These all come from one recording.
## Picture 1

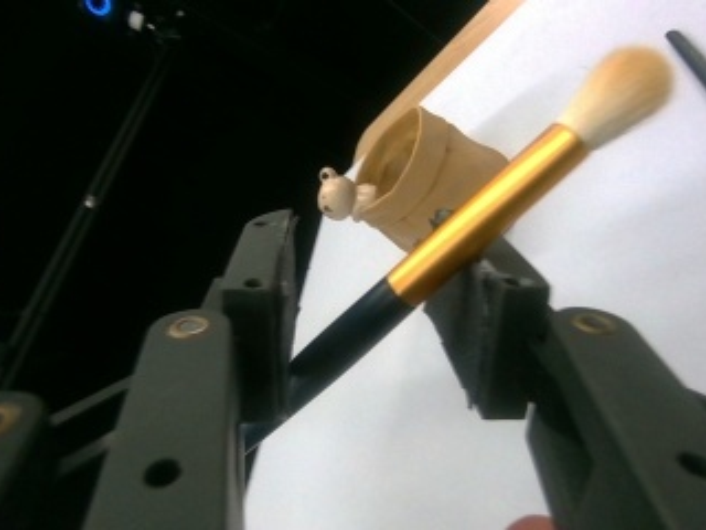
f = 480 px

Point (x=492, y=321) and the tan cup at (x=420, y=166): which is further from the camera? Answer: tan cup at (x=420, y=166)
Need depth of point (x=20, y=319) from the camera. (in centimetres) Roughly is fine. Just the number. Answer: 97
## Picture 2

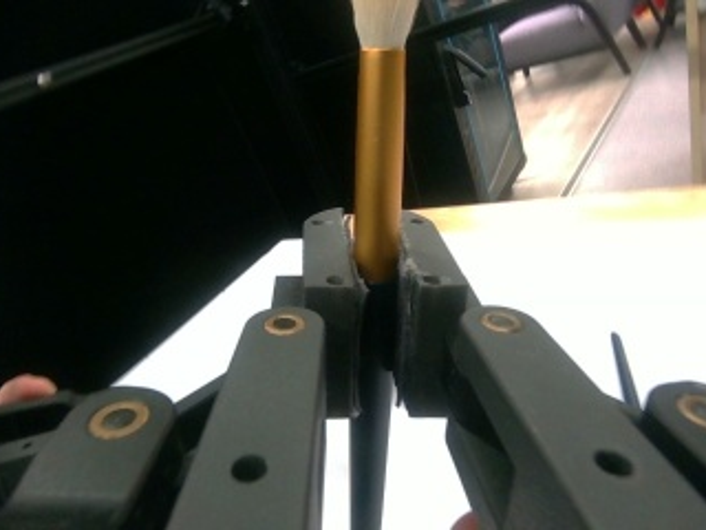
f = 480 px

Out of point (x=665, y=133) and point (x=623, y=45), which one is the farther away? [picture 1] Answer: point (x=623, y=45)
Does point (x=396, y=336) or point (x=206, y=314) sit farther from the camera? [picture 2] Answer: point (x=206, y=314)
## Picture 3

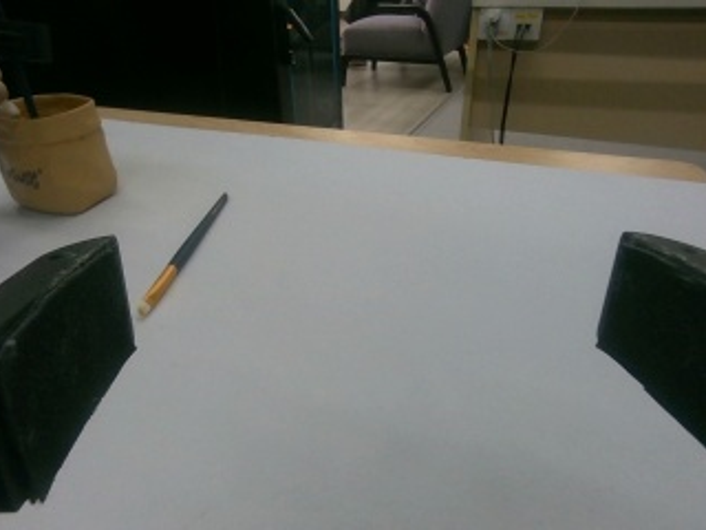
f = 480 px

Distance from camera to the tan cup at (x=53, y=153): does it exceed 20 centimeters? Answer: yes
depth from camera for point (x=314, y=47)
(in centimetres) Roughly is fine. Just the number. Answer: 181
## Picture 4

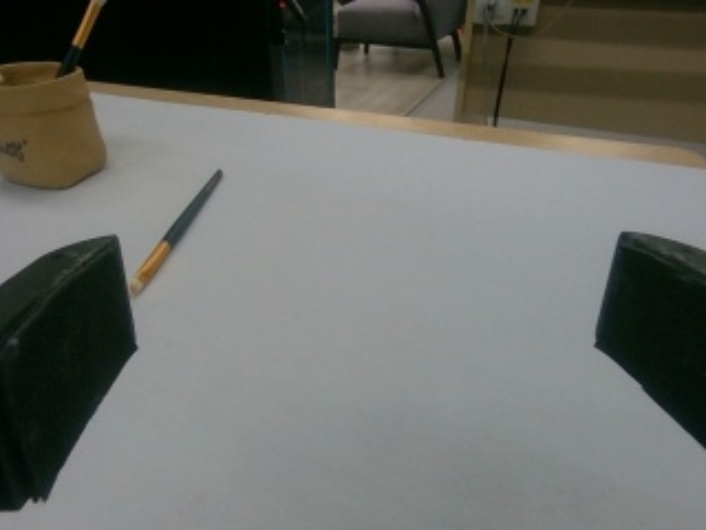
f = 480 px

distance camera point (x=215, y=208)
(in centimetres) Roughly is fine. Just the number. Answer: 33
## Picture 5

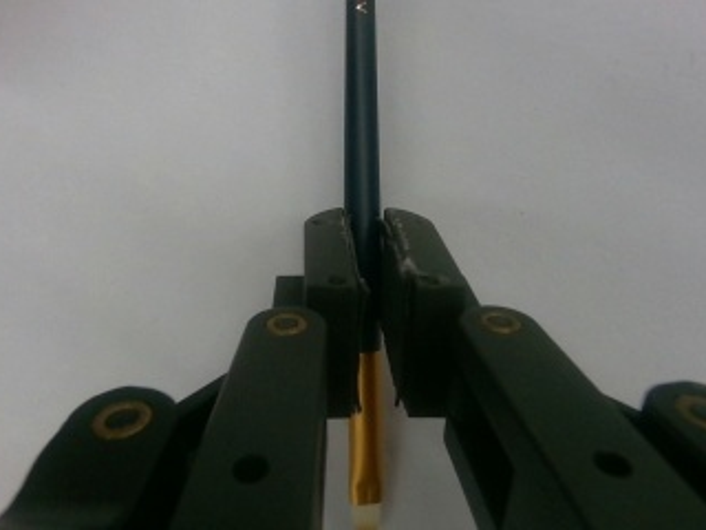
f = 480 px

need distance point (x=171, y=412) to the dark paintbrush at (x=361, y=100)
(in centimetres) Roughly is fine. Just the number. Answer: 8
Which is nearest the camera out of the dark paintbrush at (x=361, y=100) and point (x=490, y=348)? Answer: point (x=490, y=348)
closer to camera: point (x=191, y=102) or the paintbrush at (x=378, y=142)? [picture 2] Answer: paintbrush at (x=378, y=142)
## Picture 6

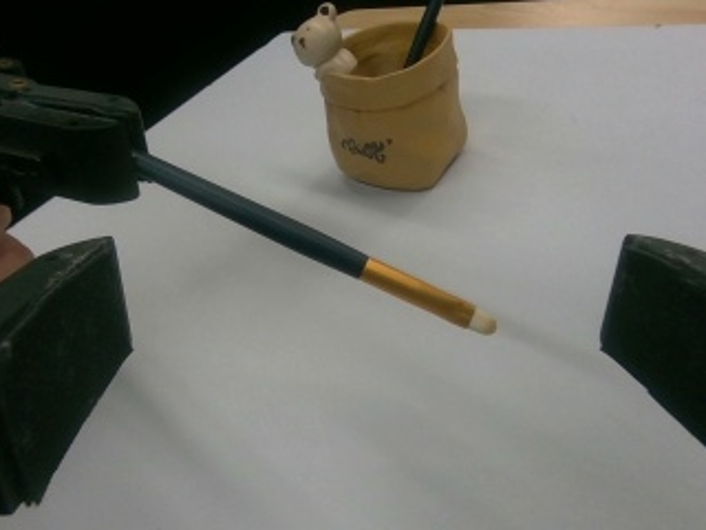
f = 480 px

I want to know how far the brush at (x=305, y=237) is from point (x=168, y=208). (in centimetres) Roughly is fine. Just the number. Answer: 27
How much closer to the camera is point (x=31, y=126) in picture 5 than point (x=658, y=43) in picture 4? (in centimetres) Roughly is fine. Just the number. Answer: 117
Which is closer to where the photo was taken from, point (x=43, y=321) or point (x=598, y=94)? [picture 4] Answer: point (x=43, y=321)
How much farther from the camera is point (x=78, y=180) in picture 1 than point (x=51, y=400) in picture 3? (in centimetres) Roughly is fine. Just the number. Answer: 103
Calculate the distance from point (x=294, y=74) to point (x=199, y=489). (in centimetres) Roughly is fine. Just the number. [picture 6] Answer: 40
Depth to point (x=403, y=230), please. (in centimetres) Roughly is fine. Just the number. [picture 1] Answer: 29
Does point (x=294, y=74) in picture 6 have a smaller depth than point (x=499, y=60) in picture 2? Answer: yes
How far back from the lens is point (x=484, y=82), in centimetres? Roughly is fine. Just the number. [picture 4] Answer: 151
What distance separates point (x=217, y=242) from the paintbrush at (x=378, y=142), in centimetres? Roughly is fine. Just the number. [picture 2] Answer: 132
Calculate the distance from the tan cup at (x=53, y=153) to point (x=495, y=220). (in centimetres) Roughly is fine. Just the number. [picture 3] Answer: 32
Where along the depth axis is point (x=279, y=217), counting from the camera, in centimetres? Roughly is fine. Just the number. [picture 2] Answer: 154
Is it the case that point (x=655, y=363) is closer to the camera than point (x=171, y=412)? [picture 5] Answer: no
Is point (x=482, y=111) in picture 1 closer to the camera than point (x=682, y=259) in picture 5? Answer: no
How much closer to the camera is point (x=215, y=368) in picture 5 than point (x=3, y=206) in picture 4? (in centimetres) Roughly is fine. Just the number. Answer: 21
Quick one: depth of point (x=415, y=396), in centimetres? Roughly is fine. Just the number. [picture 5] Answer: 8
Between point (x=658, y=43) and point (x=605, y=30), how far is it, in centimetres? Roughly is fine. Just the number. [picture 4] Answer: 14
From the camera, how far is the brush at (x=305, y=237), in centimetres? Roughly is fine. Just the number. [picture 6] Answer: 14
